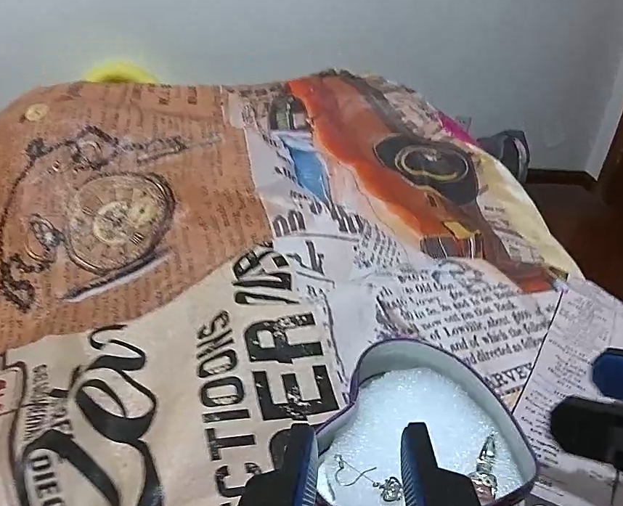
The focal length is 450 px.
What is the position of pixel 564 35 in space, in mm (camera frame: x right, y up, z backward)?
(983, 942, -1463)

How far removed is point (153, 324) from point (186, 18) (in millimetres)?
1155

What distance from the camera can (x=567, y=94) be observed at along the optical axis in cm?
165.4

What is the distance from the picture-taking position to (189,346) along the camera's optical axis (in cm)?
25.0

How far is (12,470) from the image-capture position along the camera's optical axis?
16.7cm

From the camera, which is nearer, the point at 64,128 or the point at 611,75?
the point at 64,128

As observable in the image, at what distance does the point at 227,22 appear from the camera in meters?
1.183

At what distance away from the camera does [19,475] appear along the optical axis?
0.166 meters

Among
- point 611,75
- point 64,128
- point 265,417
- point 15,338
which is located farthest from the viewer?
point 611,75

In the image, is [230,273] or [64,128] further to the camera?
[64,128]

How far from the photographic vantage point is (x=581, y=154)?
6.250 ft

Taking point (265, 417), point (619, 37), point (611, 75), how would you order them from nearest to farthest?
point (265, 417) → point (619, 37) → point (611, 75)

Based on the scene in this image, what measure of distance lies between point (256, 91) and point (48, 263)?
1.560ft

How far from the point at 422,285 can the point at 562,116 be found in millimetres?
1892

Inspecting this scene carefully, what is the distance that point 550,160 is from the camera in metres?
1.885

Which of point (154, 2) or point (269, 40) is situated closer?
point (154, 2)

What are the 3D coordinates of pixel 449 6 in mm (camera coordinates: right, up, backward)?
(434, 864, -1314)

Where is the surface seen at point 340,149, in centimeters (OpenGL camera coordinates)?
(4.0, 15.0, -62.9)

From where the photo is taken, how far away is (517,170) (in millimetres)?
1438

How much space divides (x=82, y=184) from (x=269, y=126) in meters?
0.307

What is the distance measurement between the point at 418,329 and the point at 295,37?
4.082 ft

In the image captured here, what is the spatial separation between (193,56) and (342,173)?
35.76 inches

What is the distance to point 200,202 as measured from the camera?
0.449 meters
